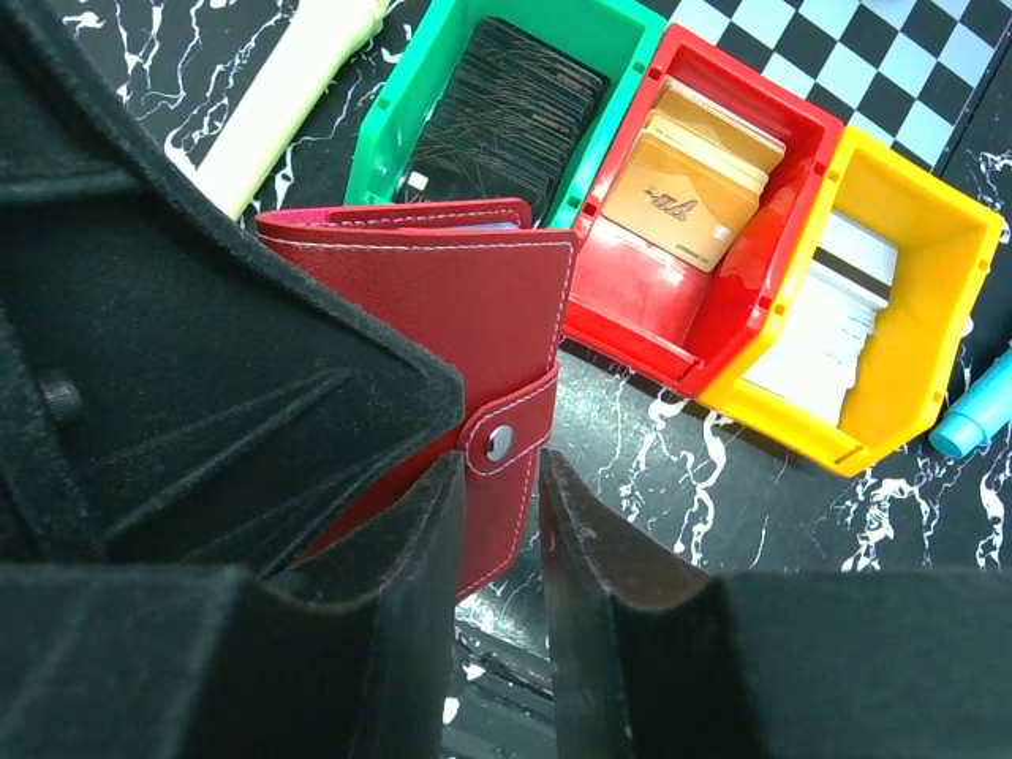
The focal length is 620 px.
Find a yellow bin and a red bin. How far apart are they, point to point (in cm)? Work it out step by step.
Yellow bin: pixel (943, 230), depth ≈ 39.3 cm
Red bin: pixel (672, 320), depth ≈ 41.8 cm
Gap across the image ≈ 17.7 cm
Depth gap = 41.8 − 39.3 = 2.5 cm
Straight-line distance = √(gap across the image² + depth gap²) = √(17.7² + 2.5²) = 17.9 cm
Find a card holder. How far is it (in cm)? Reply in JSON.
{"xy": [472, 288], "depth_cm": 13.2}
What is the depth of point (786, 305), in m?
0.35
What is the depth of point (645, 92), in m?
0.34
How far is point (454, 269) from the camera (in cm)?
12.6
